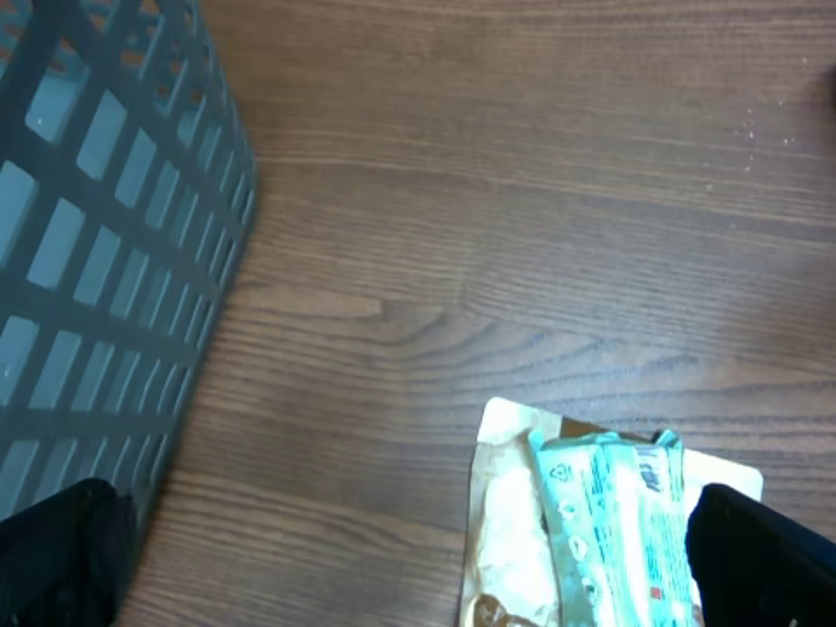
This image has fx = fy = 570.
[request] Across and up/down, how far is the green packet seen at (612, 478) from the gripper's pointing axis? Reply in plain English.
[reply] To line the gripper up with the green packet seen at (612, 478) in its own frame, it should move 109mm to the right and 127mm down.
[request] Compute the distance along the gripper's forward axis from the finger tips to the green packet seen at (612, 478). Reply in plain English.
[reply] The approach-axis offset between the TCP and the green packet seen at (612, 478) is 149mm.
